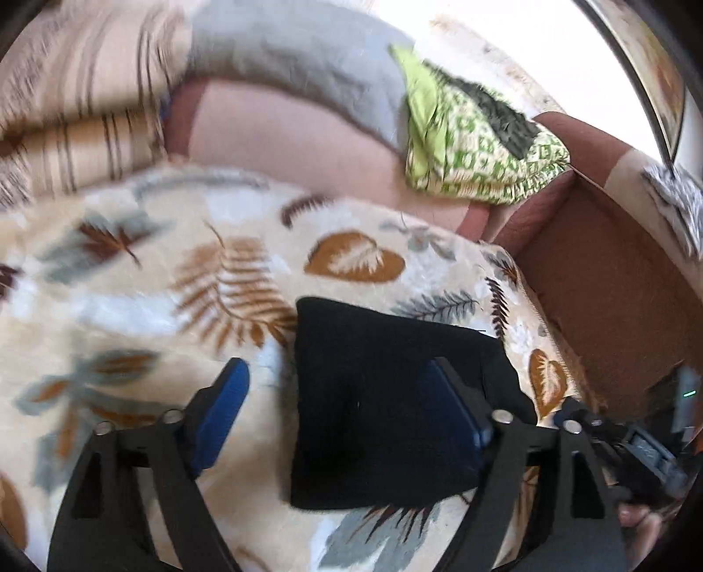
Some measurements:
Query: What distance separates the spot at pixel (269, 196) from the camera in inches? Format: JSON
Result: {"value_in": 16.0}
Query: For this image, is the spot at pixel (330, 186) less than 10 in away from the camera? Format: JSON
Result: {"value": false}
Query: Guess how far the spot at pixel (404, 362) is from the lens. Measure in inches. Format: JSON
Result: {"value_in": 7.2}
